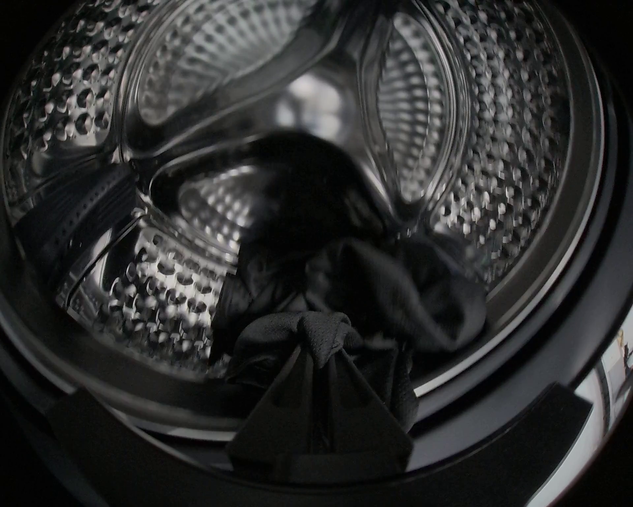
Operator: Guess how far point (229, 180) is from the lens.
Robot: 18.8 cm or so.
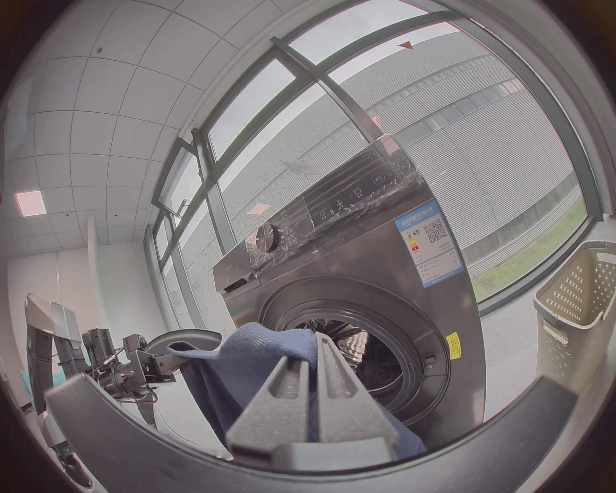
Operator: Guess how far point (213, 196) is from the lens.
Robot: 156.6 cm or so.
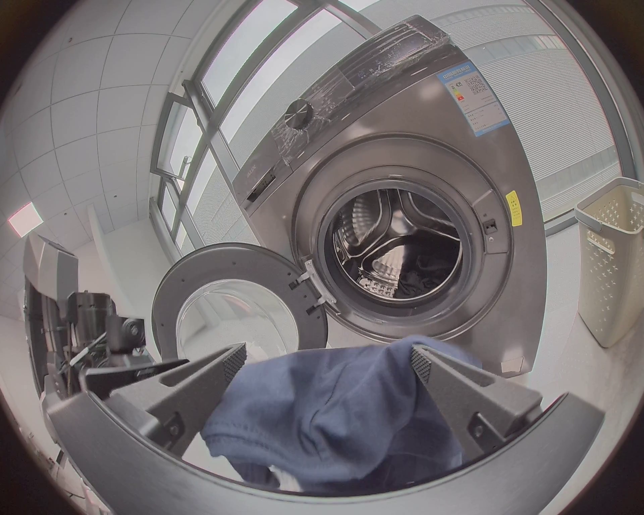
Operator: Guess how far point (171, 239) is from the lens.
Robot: 281.0 cm or so.
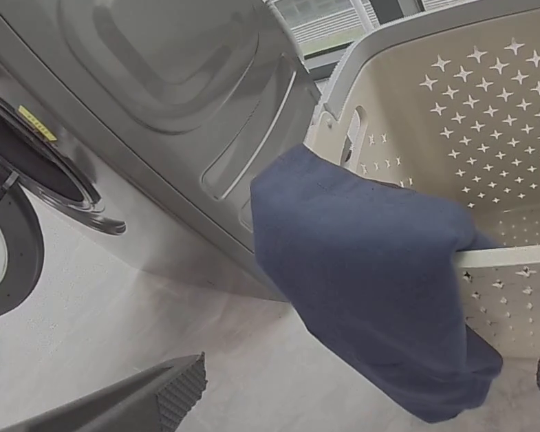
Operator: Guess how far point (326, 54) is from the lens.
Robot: 107.8 cm or so.
